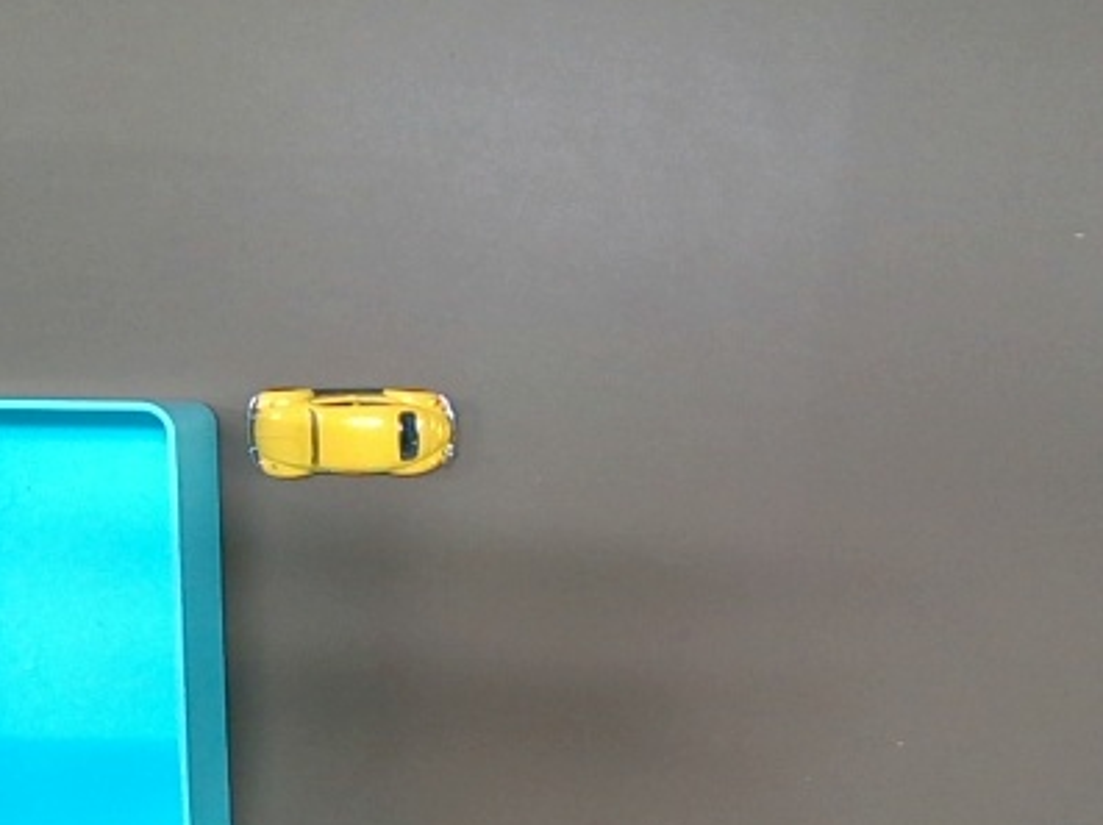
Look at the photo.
Input: If a grasp were aimed at the exact centre of this view, on which side of the gripper would the yellow beetle car be, left or right?
Output: Left
Input: To keep a napkin apart from the yellow beetle car, which side of the photo, left or right, should it be placed on?
Output: Right
